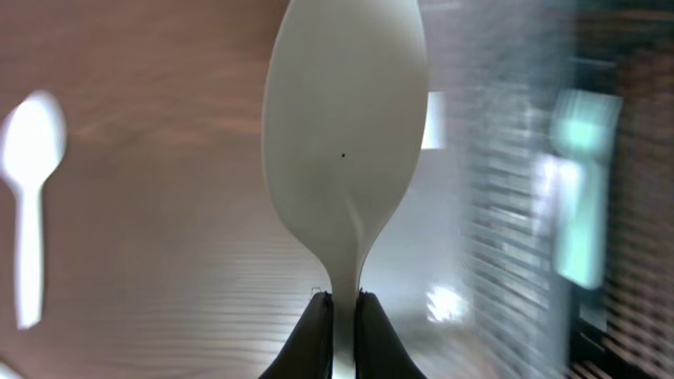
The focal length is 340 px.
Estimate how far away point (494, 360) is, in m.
0.298
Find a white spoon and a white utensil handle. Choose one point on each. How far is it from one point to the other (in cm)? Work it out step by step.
White spoon: at (34, 137), depth: about 24.5 cm
White utensil handle: at (28, 259), depth: about 25.3 cm
Offset across the image: about 9.1 cm
Depth offset = 25.3 - 24.5 = 0.8 cm
Straight-line distance = sqrt(offset across the image^2 + depth offset^2) = sqrt(9.1^2 + 0.8^2) = 9.1 cm
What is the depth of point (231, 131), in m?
0.261
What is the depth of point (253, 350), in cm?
27.7
